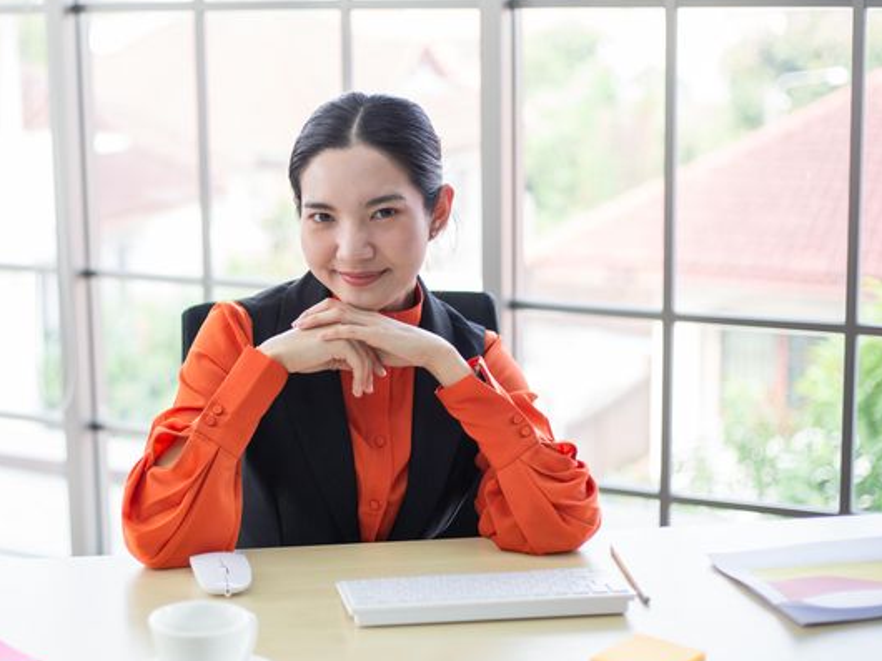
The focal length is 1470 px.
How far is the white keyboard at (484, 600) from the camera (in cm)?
171.9
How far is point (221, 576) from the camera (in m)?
1.809
